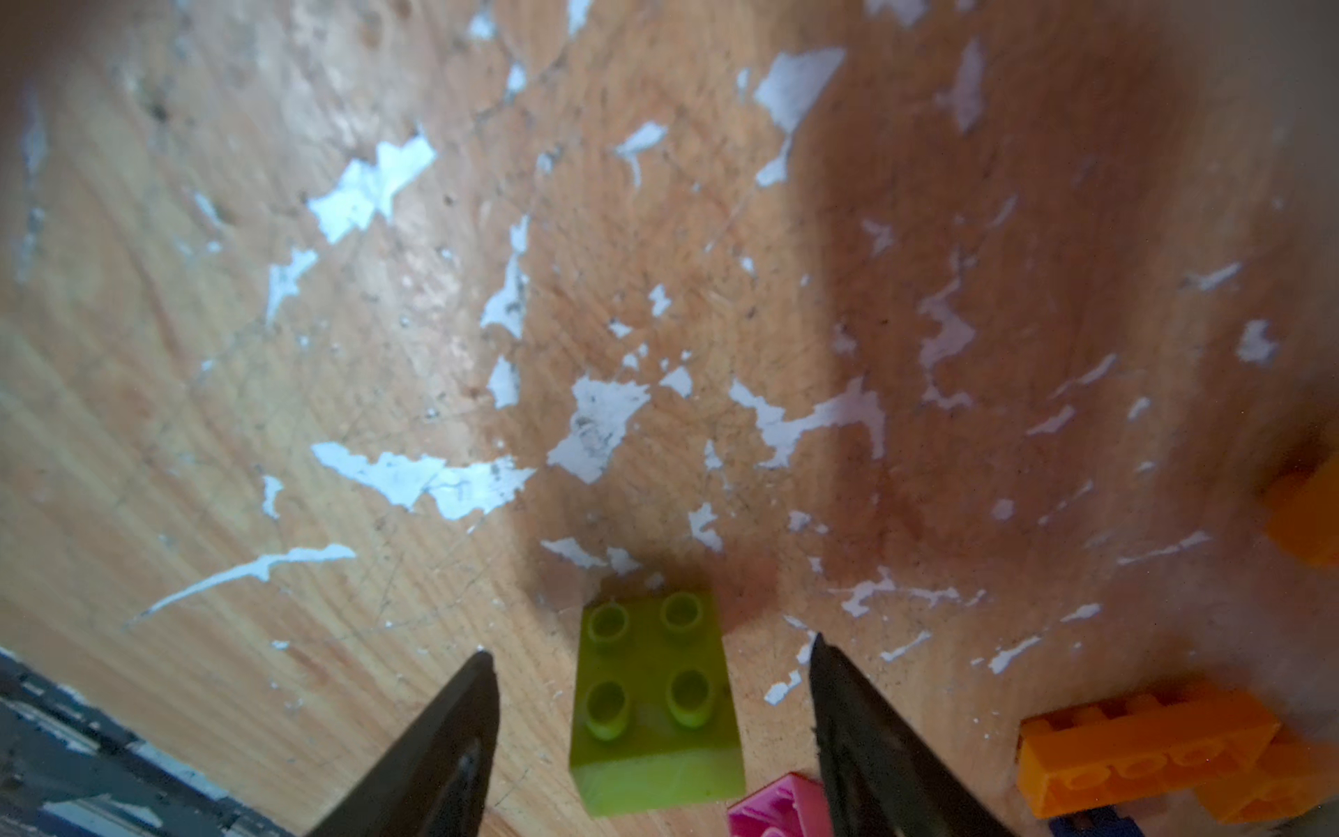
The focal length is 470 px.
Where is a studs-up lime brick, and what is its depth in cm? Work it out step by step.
Position in the image: (657, 754)
Edges: (573, 714), (730, 692)
Size in pixels = √((730 - 573)² + (714 - 692)²) = 159 px
Physical size ≈ 3.1 cm
Distance = focal length · physical size / size in pixels = 470 · 3.1 / 159 = 9.2 cm
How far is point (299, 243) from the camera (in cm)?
6.9
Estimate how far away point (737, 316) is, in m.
0.079
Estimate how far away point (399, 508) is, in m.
0.094
